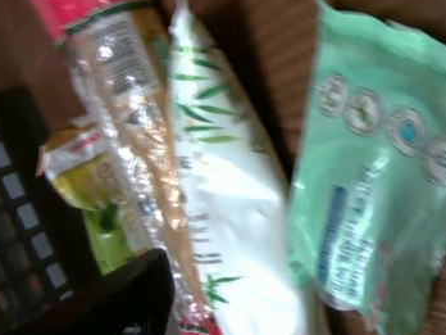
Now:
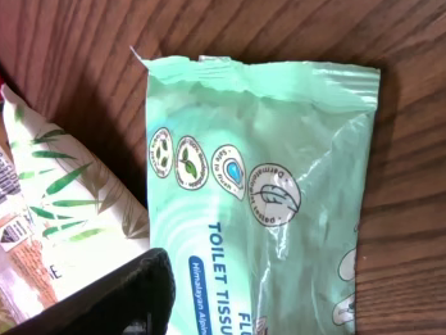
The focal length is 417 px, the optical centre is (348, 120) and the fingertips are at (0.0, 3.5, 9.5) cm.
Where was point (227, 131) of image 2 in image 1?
[411, 96]
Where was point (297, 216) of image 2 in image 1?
out of view
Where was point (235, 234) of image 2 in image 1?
[386, 180]
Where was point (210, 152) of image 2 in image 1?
[390, 109]
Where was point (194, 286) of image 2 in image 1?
[329, 210]
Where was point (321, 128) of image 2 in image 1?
out of view
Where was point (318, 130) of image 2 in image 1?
out of view
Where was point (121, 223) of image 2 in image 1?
[249, 137]
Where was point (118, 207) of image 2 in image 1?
[250, 123]
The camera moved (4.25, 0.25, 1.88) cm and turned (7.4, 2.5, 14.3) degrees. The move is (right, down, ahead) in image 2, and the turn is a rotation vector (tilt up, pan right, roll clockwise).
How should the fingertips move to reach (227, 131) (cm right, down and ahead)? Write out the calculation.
In image 1: (411, 96)
Lens distortion: small
With the camera's turn undone = (411, 96) rotated by (-7.4, -2.5, -14.3) degrees = (391, 137)
Disparity in x = 391 - 227 = 164 px
Pixels from centre = 391 - 348 = 43 px
Depth = (focal length * move right - pixels from centre * move ahead) / disparity = (417 * 4.25 - 43 * 1.88) / 164 = (1772.25 - 80.84) / 164 = 1691.41 / 164 = 10.3 cm
Right of the camera = (x - centre x) * depth / focal length = (227 - 348) * 10.3 / 417 = -3.0 cm
Down from the camera = (y - centre y) * depth / focal length = (131 - 120) * 10.3 / 417 = 0.3 cm
Offset = (right, down, depth) - fingertips = (-3.0, 0.3, 10.3) - (0.0, 3.5, 9.5) = (-3.0, -3.2, 0.8) cm
Would closing now pinch that exact spot? no
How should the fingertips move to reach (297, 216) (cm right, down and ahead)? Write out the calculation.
In image 1: out of view, so can't triangulate
Depth by eye ~ 9.4 cm
Right of the camera = (x - centre x) * depth / focal length = (297 - 348) * 9.4 / 417 = -1.1 cm
Down from the camera = (y - centre y) * depth / focal length = (216 - 120) * 9.4 / 417 = 2.2 cm
Offset = (right, down, depth) - fingertips = (-1.1, 2.2, 9.4) - (0.0, 3.5, 9.5) = (-1.1, -1.3, -0.1) cm
Would closing now pinch that exact spot? maybe
